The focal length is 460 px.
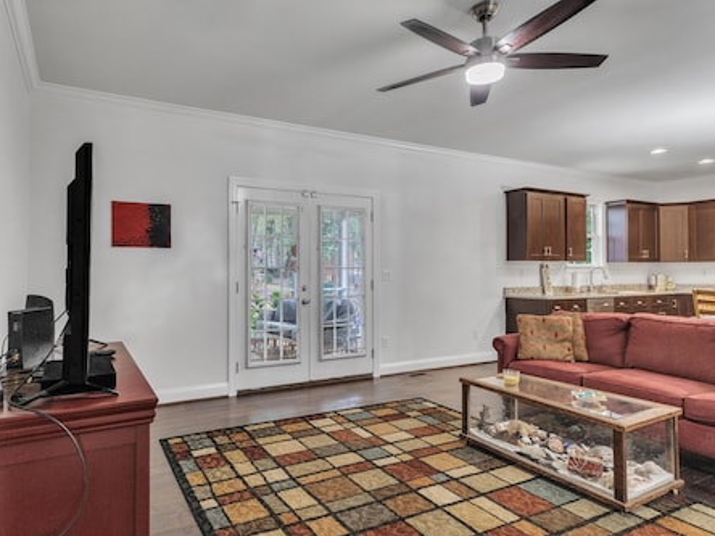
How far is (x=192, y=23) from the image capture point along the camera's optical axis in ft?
8.59

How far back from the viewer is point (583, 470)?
9.01ft

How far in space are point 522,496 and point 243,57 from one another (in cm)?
319

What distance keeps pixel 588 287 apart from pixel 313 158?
4.87m

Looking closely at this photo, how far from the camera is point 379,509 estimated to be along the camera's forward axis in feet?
7.70

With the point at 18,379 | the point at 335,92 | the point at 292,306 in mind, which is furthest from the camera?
the point at 292,306

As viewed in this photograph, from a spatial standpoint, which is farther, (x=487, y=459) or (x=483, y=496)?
(x=487, y=459)

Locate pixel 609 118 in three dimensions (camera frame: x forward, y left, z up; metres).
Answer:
(4.79, -2.42, 1.47)

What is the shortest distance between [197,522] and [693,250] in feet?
27.5

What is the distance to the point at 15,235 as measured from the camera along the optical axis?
8.74 ft

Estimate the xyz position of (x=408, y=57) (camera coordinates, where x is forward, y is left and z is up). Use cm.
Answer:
(321, -33, 146)

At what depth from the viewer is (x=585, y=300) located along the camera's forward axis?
6.38m

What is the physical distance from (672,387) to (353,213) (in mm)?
3093

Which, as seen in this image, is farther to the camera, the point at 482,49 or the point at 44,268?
the point at 44,268

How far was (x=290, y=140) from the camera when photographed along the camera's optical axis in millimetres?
4638

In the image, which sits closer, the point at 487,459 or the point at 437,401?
the point at 487,459

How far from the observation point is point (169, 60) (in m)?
3.07

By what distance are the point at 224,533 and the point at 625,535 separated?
6.02 feet

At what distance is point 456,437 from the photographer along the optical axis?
3.39 m

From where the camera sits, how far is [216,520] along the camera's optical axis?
2.16 m

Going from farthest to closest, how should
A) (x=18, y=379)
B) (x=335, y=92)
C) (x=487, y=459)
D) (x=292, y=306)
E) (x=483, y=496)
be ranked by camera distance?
(x=292, y=306), (x=335, y=92), (x=487, y=459), (x=483, y=496), (x=18, y=379)

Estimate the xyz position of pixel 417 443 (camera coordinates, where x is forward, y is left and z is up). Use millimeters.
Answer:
(3254, -401, -1221)

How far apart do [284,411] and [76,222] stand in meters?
3.00
